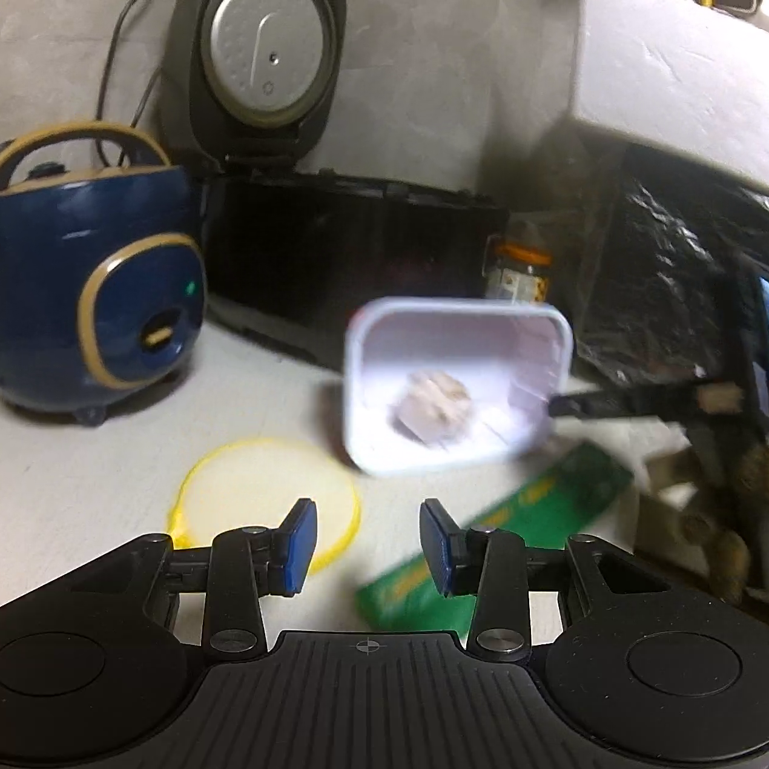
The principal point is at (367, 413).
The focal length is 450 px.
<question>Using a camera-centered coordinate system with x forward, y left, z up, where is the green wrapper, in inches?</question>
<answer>[11.3, -5.3, -2.7]</answer>
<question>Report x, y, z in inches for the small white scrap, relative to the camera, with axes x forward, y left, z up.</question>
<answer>[12.1, -1.8, -0.3]</answer>
